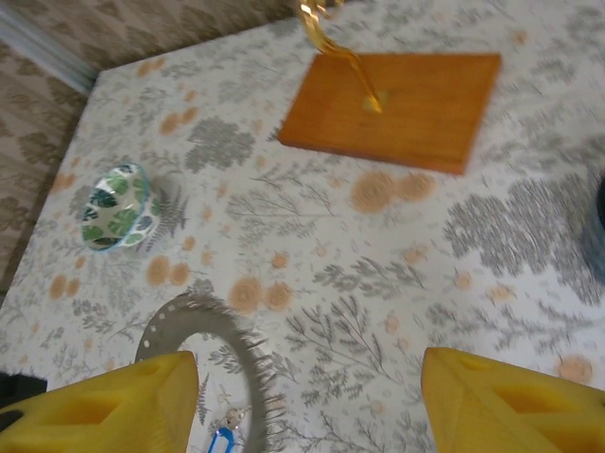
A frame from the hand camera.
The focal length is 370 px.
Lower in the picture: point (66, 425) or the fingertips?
In the picture, point (66, 425) appears lower than the fingertips.

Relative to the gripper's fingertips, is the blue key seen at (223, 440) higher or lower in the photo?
In the photo, the blue key seen at (223, 440) appears lower than the gripper's fingertips.

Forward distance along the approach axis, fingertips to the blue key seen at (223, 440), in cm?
I'd say 16 cm.

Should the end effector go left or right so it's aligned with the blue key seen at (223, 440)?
Left, as far as I can tell.

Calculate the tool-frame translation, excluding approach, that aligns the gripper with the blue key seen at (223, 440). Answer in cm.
You'd move 8 cm left and 26 cm down.

